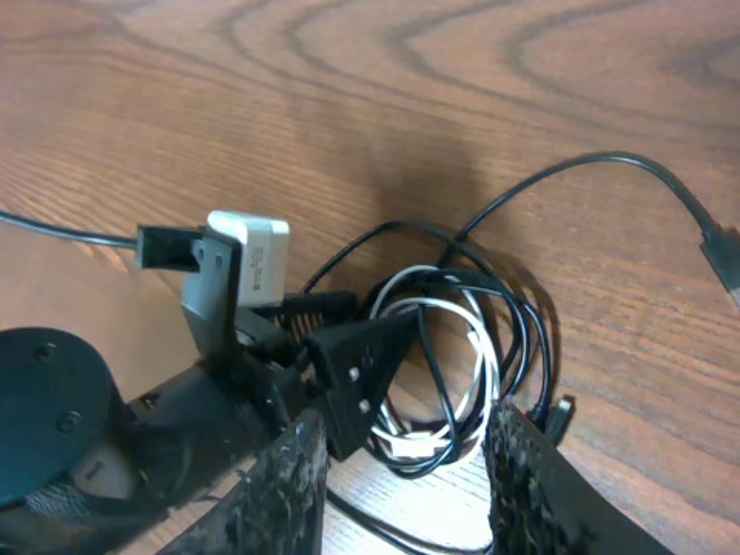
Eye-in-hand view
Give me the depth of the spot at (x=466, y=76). ~33.8 cm
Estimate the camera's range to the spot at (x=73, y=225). ~54.0 cm
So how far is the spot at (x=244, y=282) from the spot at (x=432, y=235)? ~14.2 cm
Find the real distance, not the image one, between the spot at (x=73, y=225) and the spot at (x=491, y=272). ~45.8 cm
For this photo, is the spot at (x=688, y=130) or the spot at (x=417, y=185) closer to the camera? the spot at (x=688, y=130)
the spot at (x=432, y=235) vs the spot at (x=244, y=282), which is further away the spot at (x=432, y=235)
